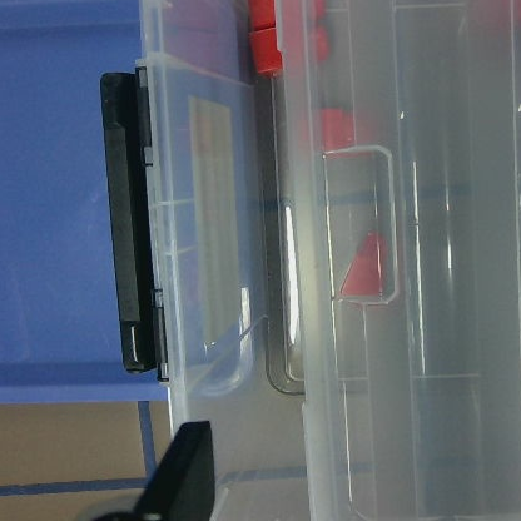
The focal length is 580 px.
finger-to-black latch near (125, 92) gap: 0.247 metres
